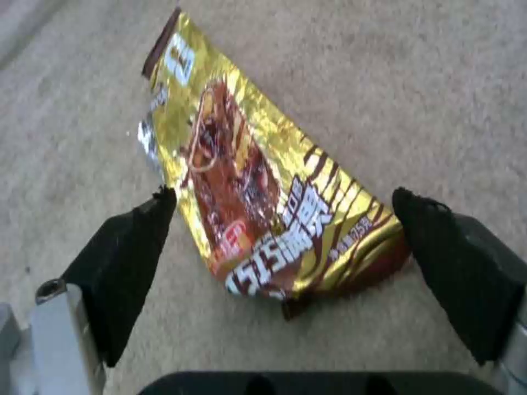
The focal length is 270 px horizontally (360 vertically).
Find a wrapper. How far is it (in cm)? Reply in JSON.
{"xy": [257, 209], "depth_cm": 13.4}
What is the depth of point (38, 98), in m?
0.284
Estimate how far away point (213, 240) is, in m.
0.139
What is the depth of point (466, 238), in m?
0.082
